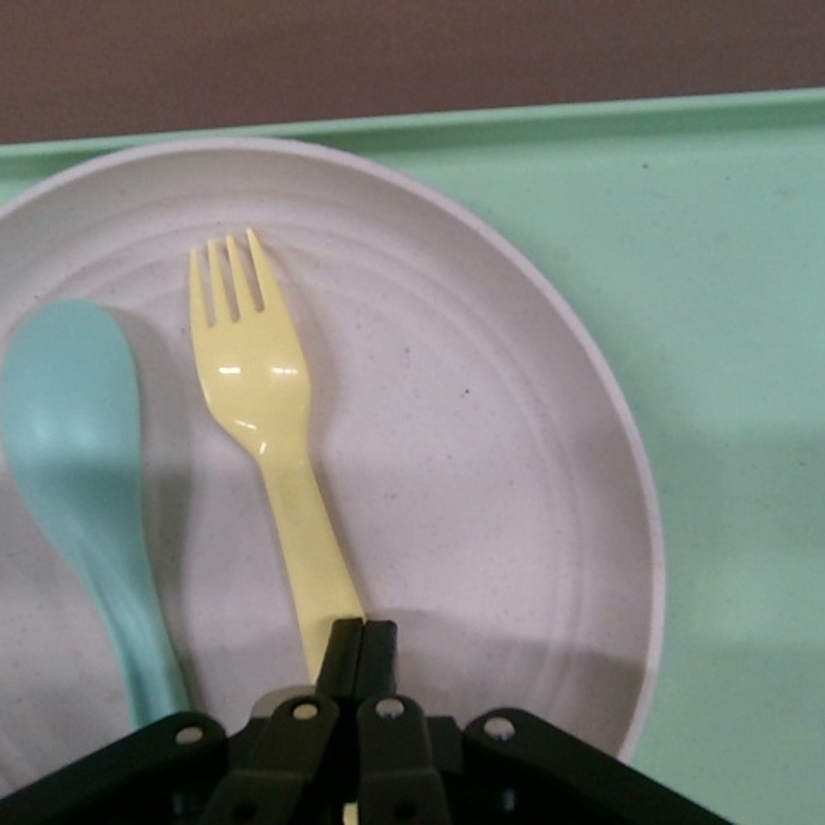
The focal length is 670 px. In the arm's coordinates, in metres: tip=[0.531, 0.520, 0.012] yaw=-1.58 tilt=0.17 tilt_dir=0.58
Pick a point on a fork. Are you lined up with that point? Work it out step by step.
Fork: pixel (258, 370)
Spot straight below the gripper: (368, 649)
Error right in the image ≈ -0.026 m
Error up in the image ≈ 0.071 m
Image right, in the arm's axes = (cos(yaw), sin(yaw)) = (cos(-1.58), sin(-1.58)) = (-0.009, -1.000)
Image up, in the arm's axes = (-sin(yaw), cos(yaw)) = (1.000, -0.009)
Move = error right × image right + error up × image up = -0.026 × (-0.009, -1.000) + 0.071 × (1.000, -0.009) = (0.071, 0.025) m
Goal = tip + move = (0.531, 0.520) + (0.071, 0.025) = (0.602, 0.545) m
Distance to move = √(0.071² + 0.025²) = 0.075 m
Lined up (within 0.02 m)? 0.075 ≥ 0.02, so no
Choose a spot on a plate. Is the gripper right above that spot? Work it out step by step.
Plate: pixel (490, 447)
Spot straight below the gripper: (368, 649)
Error right in the image ≈ 0.032 m
Error up in the image ≈ 0.050 m
Image right, in the arm's axes = (cos(yaw), sin(yaw)) = (cos(-1.58), sin(-1.58)) = (-0.009, -1.000)
Image up, in the arm's axes = (-sin(yaw), cos(yaw)) = (1.000, -0.009)
Move = error right × image right + error up × image up = 0.032 × (-0.009, -1.000) + 0.050 × (1.000, -0.009) = (0.050, -0.032) m
Goal = tip + move = (0.531, 0.520) + (0.050, -0.032) = (0.581, 0.488) m
Distance to move = √(0.050² + (-0.032)²) = 0.059 m
Lined up (within 0.02 m)? 0.059 ≥ 0.02, so no
